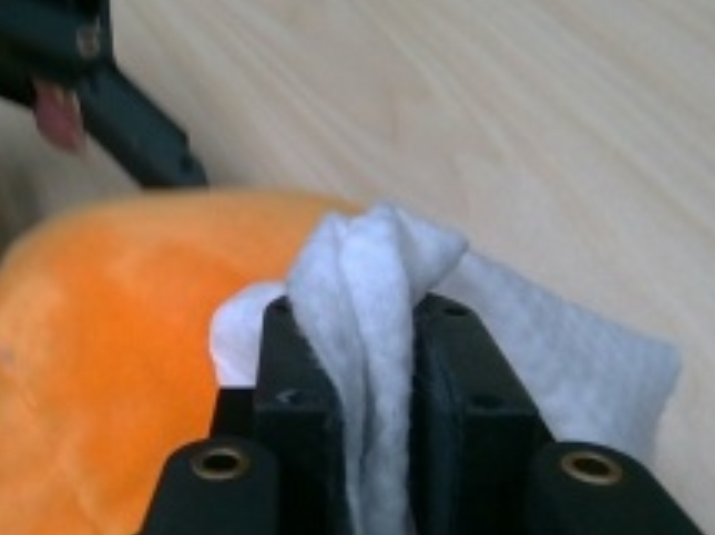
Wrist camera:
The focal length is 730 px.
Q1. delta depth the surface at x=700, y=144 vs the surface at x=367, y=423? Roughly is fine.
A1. Around 16 cm, I think.

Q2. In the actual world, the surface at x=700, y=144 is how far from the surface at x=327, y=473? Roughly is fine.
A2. 21 cm or so.

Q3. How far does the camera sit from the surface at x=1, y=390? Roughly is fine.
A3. Approximately 12 cm.

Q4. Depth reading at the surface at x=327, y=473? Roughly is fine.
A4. Depth: 7 cm.

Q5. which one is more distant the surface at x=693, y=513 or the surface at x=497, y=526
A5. It would be the surface at x=693, y=513.

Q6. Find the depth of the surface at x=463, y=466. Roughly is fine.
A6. I'd say 7 cm.

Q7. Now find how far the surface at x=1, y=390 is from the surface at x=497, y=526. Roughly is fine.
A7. It comes to 9 cm.

